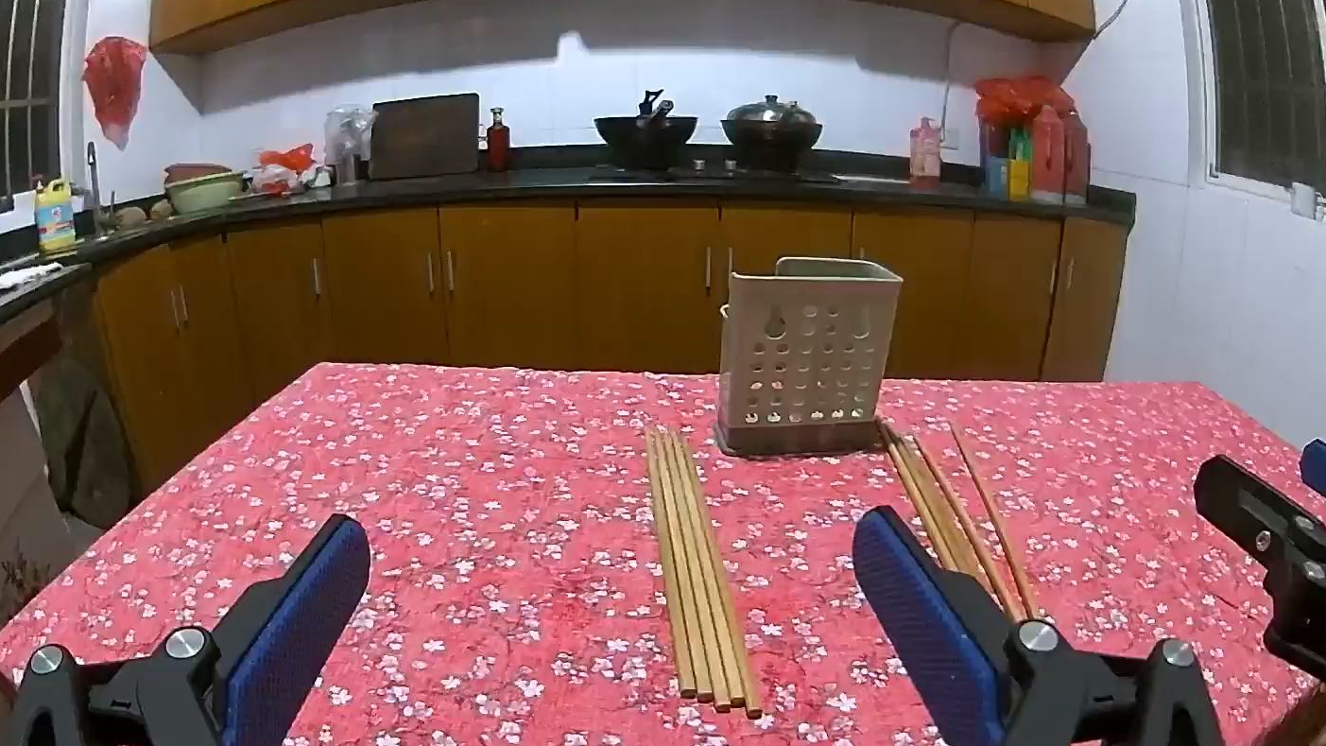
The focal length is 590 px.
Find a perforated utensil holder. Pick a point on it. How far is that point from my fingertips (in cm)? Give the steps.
Where the fingertips would meet: pixel (610, 500), depth: about 13.1 cm
Perforated utensil holder: pixel (808, 355), depth: about 41.8 cm
Ahead = object depth - fingertip depth = 41.8 - 13.1 = 28.7 cm
Right of the fingertips: about 14.7 cm
Down from the fingertips: about -3.0 cm
Total distance = sqrt(ahead^2 + right^2 + down^2) = sqrt(28.7^2 + 14.7^2 + (-3.0)^2) = 32.4 cm
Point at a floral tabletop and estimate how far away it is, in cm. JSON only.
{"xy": [463, 492], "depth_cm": 39.6}
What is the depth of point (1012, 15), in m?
1.52
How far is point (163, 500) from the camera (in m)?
0.34
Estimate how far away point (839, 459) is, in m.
0.44
